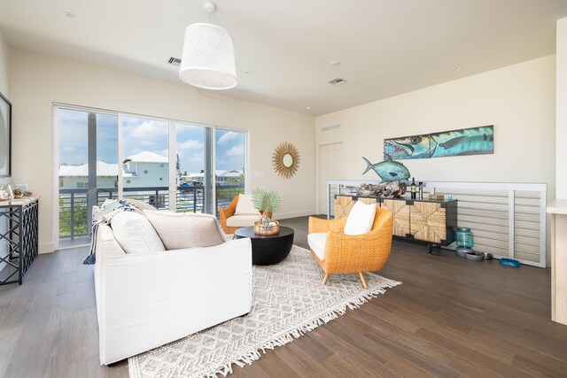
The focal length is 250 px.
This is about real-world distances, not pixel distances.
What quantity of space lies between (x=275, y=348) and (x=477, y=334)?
1.44m

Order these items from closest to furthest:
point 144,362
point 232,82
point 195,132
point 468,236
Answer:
point 144,362
point 232,82
point 468,236
point 195,132

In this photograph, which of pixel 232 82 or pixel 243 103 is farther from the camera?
pixel 243 103

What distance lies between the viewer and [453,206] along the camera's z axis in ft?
12.1

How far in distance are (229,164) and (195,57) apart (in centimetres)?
350

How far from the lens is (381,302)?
2254mm

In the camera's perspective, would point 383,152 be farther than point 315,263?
Yes

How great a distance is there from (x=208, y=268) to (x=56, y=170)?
3.69 meters

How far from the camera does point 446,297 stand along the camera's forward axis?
2.37m

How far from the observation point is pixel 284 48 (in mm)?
3441

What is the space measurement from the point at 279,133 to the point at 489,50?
4.24 m

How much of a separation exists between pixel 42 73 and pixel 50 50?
371mm

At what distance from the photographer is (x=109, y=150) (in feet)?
14.1

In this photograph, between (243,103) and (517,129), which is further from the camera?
(243,103)

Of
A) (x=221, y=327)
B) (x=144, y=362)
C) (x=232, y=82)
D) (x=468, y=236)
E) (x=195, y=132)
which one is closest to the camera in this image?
(x=144, y=362)

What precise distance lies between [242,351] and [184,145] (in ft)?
14.2

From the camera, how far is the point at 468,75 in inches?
169

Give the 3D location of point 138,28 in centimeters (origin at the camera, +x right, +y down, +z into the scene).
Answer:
(-172, -191, 300)

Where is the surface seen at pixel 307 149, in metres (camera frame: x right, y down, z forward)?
(0.69, -1.13, 7.14)

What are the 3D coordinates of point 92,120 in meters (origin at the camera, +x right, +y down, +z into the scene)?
(-3.16, -1.13, 4.18)

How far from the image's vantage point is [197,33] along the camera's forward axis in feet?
7.57

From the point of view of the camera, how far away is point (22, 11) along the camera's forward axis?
2711 millimetres

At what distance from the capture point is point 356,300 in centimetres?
227
